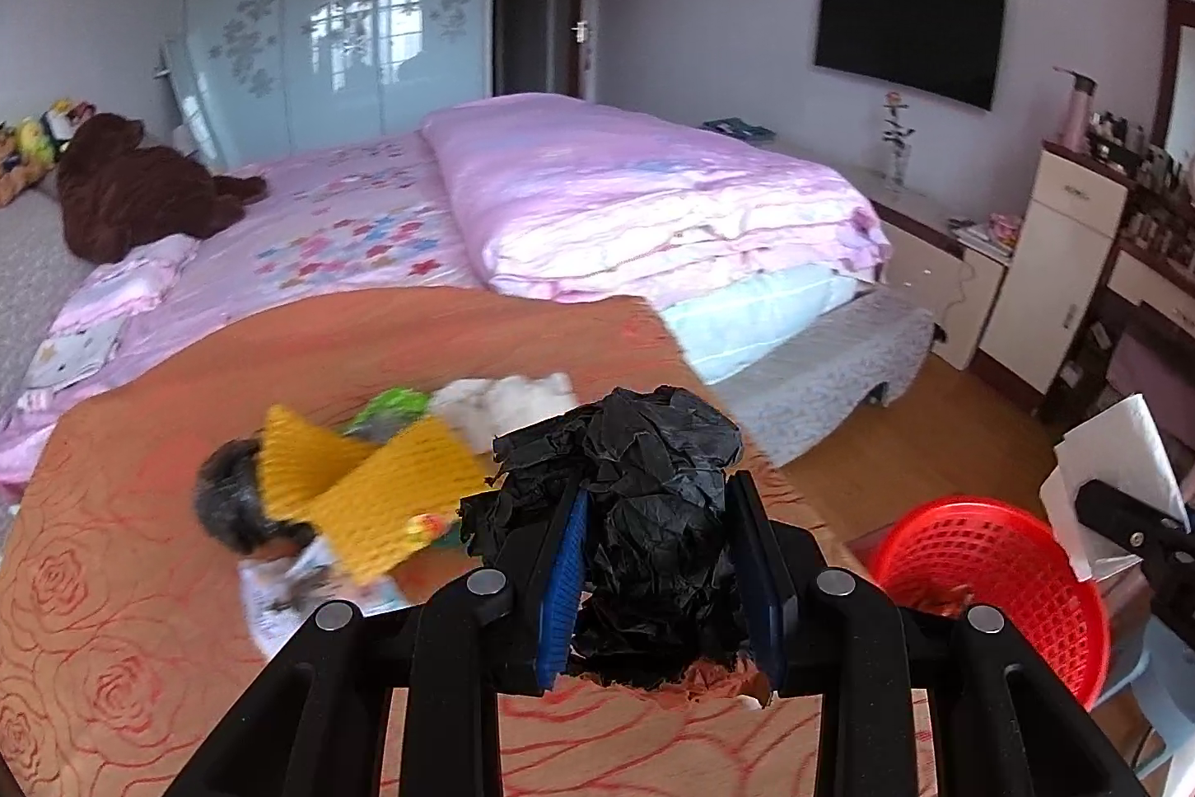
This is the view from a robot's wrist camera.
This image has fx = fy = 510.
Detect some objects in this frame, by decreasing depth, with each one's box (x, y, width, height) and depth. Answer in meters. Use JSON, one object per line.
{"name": "pink quilt", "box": [422, 95, 468, 212], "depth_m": 0.731}
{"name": "red plastic basket", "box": [868, 498, 242, 211], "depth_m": 0.318}
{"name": "green plastic wrapper", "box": [343, 387, 87, 56], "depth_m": 0.267}
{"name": "yellow foam net", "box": [259, 407, 227, 175], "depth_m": 0.179}

